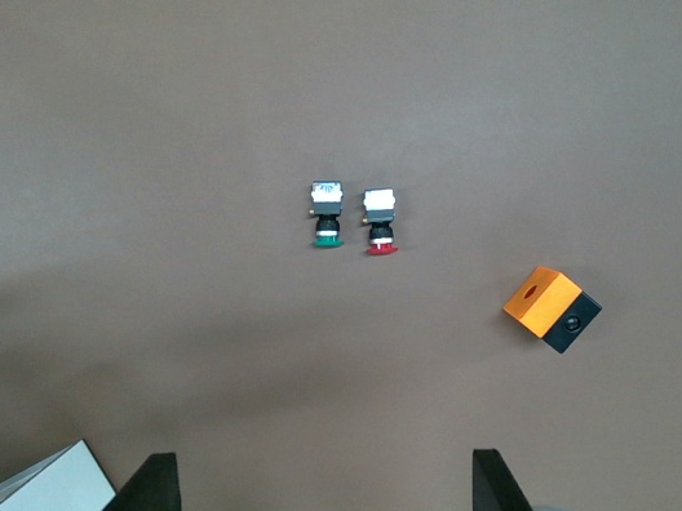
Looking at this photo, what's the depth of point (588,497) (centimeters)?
Around 65.0 cm.
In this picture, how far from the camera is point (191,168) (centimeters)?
About 63.5 cm.
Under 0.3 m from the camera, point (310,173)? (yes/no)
no
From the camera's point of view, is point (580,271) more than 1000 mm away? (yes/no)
no
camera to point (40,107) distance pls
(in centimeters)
Point (40,107) sits about 63.7 cm away.
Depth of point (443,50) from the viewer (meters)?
0.604 m or so.
